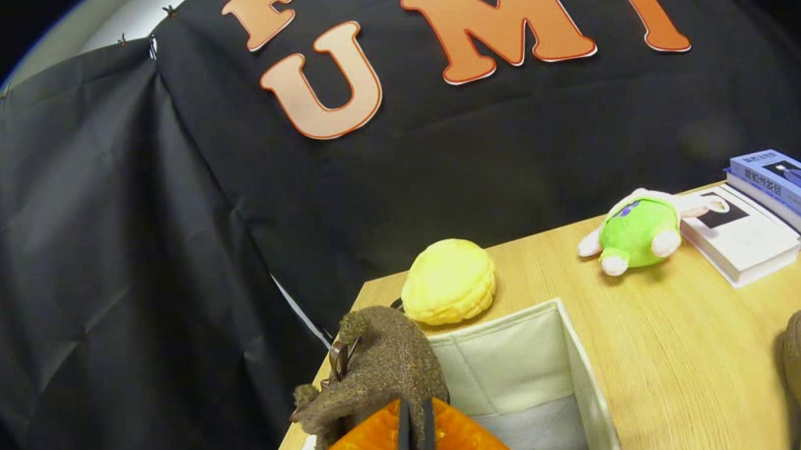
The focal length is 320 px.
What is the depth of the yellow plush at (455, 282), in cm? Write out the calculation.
True size ≈ 14.2 cm
Edge pixels: (405, 282), (495, 282)
Size in the image = 495 − 405 = 90 px
Depth = focal length × true size ÷ size in the image = 320 × 14.2 ÷ 90 = 50.5 cm
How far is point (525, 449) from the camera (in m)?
0.272
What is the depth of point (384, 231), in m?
0.857
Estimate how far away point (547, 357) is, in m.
0.269
